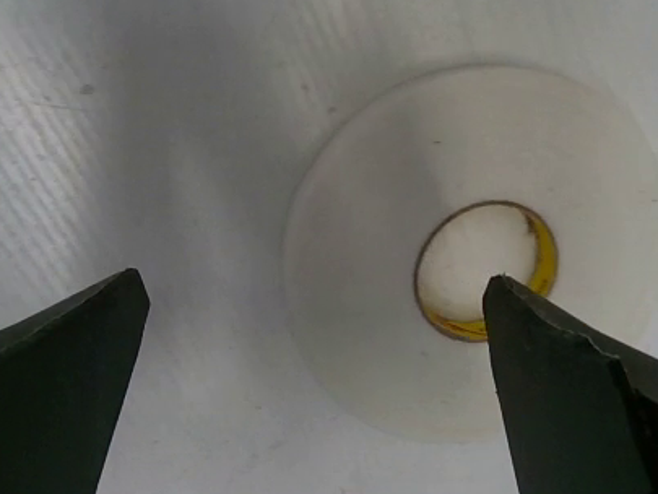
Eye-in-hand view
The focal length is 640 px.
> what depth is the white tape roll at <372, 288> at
18.0 cm
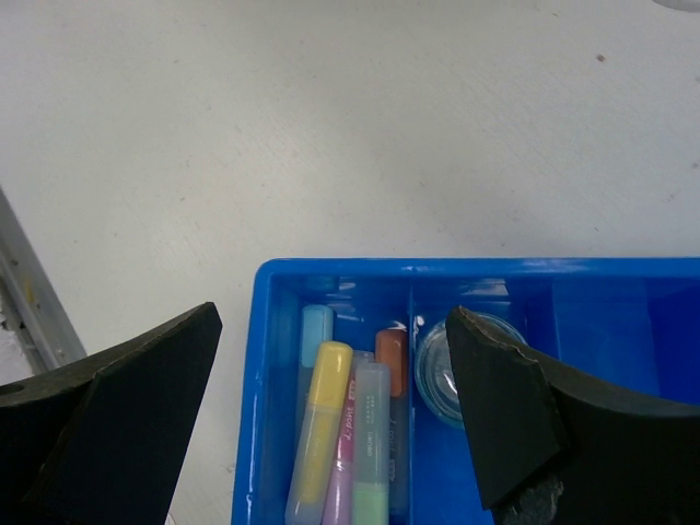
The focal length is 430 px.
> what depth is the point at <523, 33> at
36.2 cm
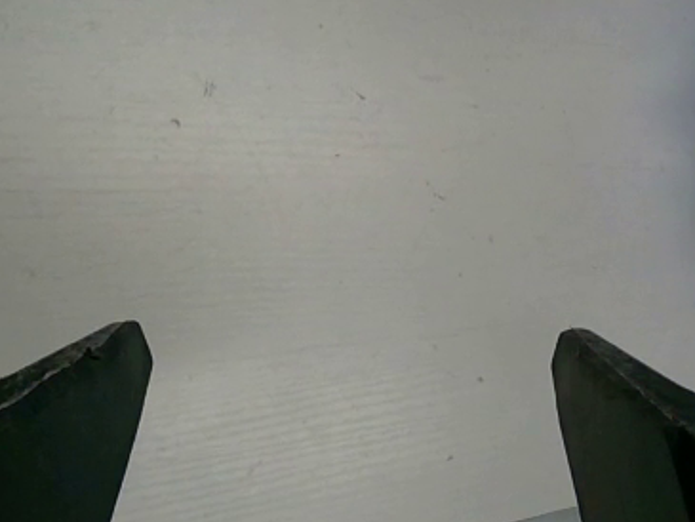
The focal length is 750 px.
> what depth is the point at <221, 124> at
30.5 cm
